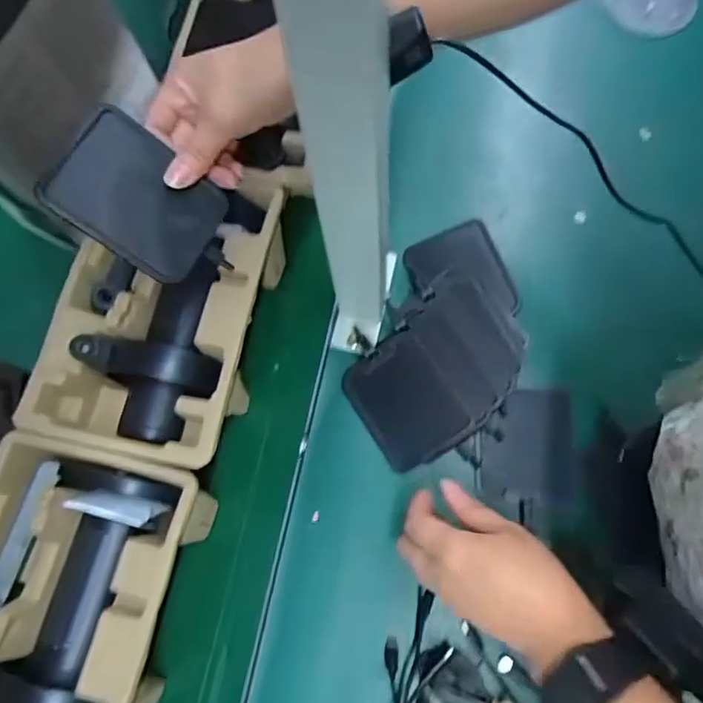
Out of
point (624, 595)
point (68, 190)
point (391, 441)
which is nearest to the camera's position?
point (624, 595)

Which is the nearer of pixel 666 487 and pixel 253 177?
pixel 666 487

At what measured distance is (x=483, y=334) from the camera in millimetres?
480

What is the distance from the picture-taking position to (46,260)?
21.23 inches

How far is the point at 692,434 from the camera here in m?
0.361

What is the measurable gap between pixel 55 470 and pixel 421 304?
12.22 inches

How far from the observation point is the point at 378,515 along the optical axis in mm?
489

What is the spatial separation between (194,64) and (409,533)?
335mm

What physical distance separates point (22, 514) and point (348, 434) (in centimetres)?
25.5

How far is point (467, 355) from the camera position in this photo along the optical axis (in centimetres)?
47.5

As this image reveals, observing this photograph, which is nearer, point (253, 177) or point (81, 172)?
point (81, 172)

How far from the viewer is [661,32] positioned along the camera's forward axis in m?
0.556

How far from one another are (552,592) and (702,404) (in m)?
0.165

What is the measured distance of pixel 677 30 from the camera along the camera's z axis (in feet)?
1.817

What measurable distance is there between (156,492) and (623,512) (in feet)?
1.145

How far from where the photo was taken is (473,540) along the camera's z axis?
0.346m

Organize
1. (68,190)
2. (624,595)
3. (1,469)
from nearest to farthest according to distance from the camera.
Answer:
(624,595) → (68,190) → (1,469)

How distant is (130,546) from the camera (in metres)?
0.364

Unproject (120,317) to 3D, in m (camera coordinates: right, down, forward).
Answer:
(-0.172, -0.026, 0.419)

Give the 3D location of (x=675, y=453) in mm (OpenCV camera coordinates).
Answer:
(210, 66, 365)

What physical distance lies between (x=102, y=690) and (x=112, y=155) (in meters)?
0.332

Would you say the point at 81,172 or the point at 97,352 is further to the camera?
the point at 97,352

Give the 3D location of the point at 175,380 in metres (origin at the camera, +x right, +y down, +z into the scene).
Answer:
(-0.127, 0.021, 0.406)
